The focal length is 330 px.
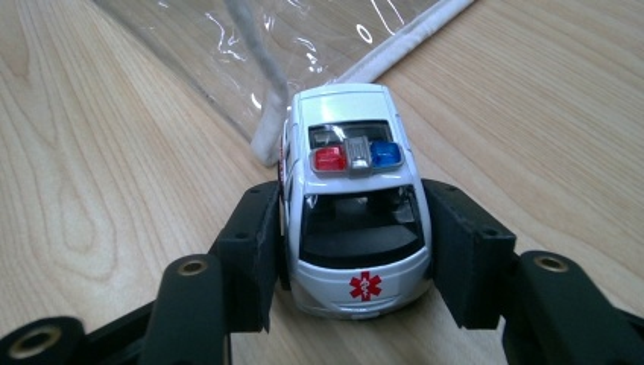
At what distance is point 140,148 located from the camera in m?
0.132

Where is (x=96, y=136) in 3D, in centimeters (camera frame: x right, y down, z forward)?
(-9.3, -1.9, 13.6)

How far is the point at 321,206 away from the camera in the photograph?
0.079m

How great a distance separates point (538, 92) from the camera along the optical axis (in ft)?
0.473

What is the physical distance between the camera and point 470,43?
0.162m

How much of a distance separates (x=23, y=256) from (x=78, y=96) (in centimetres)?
7.5

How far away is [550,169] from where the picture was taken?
0.404ft

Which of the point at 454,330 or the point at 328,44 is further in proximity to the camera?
the point at 328,44

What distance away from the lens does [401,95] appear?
5.70 inches

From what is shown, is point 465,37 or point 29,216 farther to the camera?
point 465,37

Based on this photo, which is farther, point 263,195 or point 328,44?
point 328,44

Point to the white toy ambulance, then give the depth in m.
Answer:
[353, 198], 0.080 m

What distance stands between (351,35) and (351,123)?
99 millimetres

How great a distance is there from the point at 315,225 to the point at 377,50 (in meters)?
0.102

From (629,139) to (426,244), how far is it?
0.115 meters

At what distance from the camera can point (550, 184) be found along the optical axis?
12.0cm

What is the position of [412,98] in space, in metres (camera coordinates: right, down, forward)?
(0.040, -0.037, 0.144)

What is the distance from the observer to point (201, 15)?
179mm
